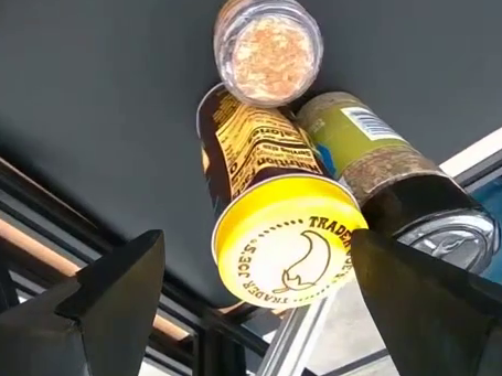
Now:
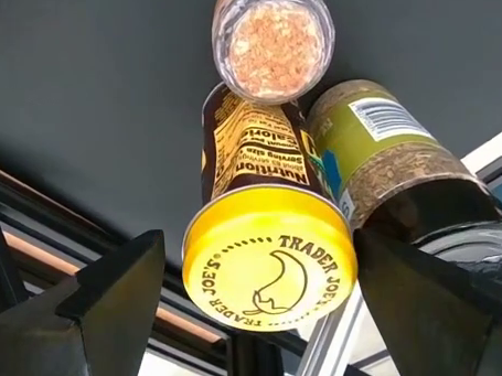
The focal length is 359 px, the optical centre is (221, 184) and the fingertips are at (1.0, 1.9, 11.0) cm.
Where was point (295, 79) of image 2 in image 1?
[286, 86]
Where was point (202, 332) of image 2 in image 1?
[170, 328]
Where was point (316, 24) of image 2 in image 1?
[308, 41]
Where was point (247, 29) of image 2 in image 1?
[250, 37]
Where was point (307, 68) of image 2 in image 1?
[298, 77]
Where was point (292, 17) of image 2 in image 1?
[290, 32]
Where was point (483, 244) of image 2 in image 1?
[458, 229]
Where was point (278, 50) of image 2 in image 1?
[275, 59]
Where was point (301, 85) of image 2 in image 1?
[292, 91]
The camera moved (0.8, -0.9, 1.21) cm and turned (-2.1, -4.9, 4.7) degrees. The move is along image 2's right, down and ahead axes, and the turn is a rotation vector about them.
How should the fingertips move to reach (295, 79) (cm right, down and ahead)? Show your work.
Match in image 1: (286, 86)
Lens distortion: small
Corrected for the turn = (286, 86) rotated by (2.1, 4.9, -4.7) degrees = (310, 63)
Disparity in y = 63 - 79 = -16 px
Pixels from centre = 63 - 184 = -121 px
Depth = (focal length * move down - pixels from centre * move ahead) / disparity = (359 * (-0.9) - (-121) * 1.21) / (-16) = (-323.1 - (-146.41)) / (-16) = -176.69 / (-16) = 11.0 cm
Right of the camera = (x - centre x) * depth / focal length = (295 - 221) * 11.0 / 359 = 2.3 cm
Down from the camera = (y - centre y) * depth / focal length = (79 - 184) * 11.0 / 359 = -3.2 cm
From the fingertips = (right, down, depth) - fingertips = (2.3, -3.2, 11.0) - (1.0, 1.9, 11.0) = (1.3, -5.1, 0.0) cm
Between the fingers? no
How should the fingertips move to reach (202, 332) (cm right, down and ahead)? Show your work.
Match in image 1: (170, 328)
Lens distortion: small
Corrected for the turn = (170, 328) rotated by (2.1, 4.9, -4.7) degrees = (213, 314)
Disparity in y = 314 - 332 = -18 px
Pixels from centre = 314 - 184 = 130 px
Depth = (focal length * move down - pixels from centre * move ahead) / disparity = (359 * (-0.9) - 130 * 1.21) / (-18) = (-323.1 - 157.3) / (-18) = -480.4 / (-18) = 26.7 cm
Right of the camera = (x - centre x) * depth / focal length = (202 - 221) * 26.7 / 359 = -1.4 cm
Down from the camera = (y - centre y) * depth / focal length = (332 - 184) * 26.7 / 359 = 11.0 cm
From the fingertips = (right, down, depth) - fingertips = (-1.4, 11.0, 26.7) - (1.0, 1.9, 11.0) = (-2.4, 9.1, 15.7) cm
Between the fingers? no
